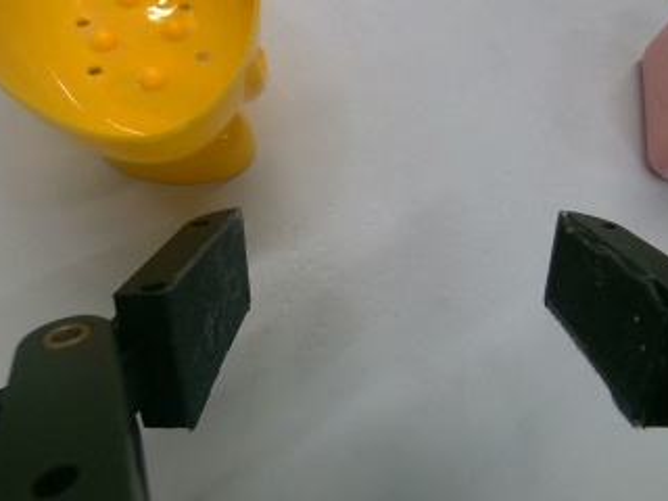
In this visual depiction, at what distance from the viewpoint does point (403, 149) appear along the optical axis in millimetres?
170

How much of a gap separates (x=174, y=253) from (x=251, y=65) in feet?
0.19

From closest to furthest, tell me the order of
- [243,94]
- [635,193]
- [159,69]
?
1. [243,94]
2. [159,69]
3. [635,193]

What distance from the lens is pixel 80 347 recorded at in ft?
0.23

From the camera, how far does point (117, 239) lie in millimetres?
143

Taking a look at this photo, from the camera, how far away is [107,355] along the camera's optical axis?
69 mm

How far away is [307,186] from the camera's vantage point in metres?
0.16

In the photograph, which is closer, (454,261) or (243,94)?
(243,94)

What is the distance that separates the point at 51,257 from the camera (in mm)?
139

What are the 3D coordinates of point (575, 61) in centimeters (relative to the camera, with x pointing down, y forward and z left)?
(-8.9, 20.4, -11.4)

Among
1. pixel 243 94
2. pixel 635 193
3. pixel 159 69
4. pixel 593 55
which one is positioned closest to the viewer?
pixel 243 94

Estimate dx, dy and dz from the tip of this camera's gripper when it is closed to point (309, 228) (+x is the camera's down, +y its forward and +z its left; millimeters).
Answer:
(-3, 45, 21)

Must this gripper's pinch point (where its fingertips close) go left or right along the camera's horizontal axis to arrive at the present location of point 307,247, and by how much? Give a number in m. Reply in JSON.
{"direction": "left", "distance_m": 0.021}

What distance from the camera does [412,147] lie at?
0.17 m

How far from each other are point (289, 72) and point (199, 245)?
11.4 cm

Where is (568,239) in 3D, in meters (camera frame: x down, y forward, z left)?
(-0.003, 0.096, -0.052)

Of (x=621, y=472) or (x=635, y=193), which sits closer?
(x=621, y=472)

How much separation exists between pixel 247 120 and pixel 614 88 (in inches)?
6.63

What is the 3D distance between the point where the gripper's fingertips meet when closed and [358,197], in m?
0.05

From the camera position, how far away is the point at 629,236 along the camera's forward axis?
0.09 m

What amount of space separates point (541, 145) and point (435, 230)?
0.07 metres

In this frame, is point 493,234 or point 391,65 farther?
point 391,65

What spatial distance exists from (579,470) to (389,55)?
167 millimetres

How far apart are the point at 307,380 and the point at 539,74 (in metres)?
0.17

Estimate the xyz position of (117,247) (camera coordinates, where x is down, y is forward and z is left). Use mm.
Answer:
(-1, 142, 65)

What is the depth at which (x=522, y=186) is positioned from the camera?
169mm

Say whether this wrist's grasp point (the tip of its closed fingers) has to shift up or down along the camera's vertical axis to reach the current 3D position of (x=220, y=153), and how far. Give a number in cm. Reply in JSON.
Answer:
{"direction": "up", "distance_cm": 2.5}
